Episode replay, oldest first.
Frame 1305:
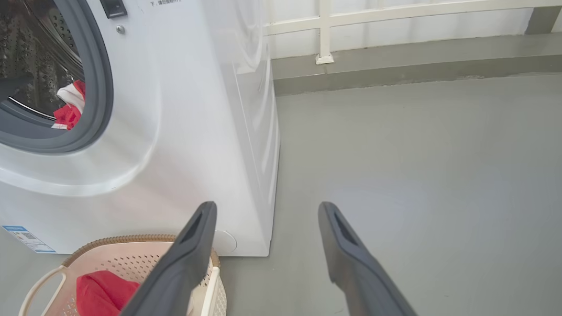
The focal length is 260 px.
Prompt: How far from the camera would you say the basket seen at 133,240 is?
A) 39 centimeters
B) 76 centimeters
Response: A

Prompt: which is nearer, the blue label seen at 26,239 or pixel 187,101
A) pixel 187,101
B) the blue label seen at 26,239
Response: A

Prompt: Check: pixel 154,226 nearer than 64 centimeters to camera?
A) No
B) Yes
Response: B

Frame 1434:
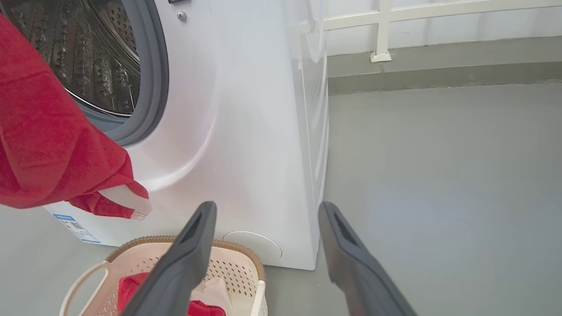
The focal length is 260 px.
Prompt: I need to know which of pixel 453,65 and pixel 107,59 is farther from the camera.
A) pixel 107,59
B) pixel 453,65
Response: B

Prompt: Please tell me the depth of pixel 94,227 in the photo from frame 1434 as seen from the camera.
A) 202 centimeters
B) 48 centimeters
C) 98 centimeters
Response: B

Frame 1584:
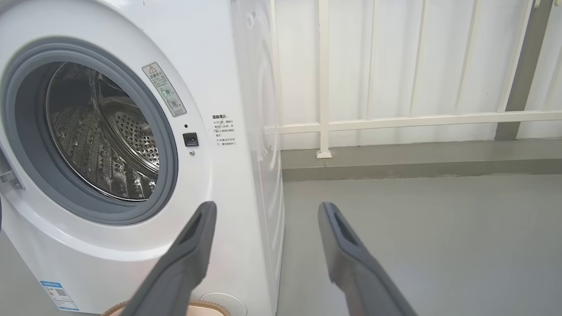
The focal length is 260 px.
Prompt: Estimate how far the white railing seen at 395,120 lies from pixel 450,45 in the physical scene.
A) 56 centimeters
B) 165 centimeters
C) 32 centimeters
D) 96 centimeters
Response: C

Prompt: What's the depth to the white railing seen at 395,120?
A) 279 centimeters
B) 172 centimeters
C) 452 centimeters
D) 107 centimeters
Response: D

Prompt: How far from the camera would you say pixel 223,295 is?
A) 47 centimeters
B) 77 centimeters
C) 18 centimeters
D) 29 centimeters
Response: A

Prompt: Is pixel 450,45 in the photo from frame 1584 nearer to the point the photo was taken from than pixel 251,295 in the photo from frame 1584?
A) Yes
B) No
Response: B

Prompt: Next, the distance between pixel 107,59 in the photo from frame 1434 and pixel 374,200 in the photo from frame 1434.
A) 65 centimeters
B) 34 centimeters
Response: A

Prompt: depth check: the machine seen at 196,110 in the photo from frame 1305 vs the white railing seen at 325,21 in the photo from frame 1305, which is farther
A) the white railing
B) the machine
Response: A

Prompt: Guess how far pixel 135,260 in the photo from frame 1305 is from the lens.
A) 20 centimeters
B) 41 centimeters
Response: B

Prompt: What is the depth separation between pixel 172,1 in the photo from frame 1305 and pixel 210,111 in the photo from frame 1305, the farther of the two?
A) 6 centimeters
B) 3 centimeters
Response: A

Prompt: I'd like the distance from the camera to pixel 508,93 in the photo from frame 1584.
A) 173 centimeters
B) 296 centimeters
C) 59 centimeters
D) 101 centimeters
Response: D

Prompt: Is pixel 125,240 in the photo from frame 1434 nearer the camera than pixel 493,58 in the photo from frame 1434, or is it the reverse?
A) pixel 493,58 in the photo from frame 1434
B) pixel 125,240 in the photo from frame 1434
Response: B

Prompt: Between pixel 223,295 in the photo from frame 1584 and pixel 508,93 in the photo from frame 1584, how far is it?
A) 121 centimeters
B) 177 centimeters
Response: A

